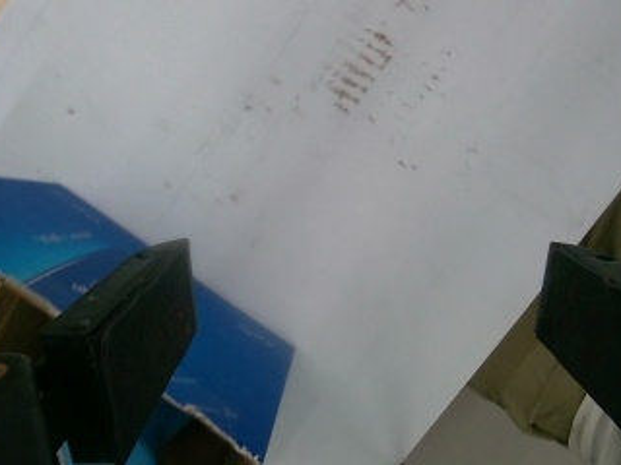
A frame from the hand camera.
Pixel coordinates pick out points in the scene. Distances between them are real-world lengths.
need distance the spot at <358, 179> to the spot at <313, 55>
109 mm
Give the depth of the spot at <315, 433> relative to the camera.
373 mm
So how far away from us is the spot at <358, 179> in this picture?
356 mm
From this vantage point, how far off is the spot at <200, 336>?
279 mm
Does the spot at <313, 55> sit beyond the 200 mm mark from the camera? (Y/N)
Y
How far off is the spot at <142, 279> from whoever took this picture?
80 mm
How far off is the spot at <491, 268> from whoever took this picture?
357 mm
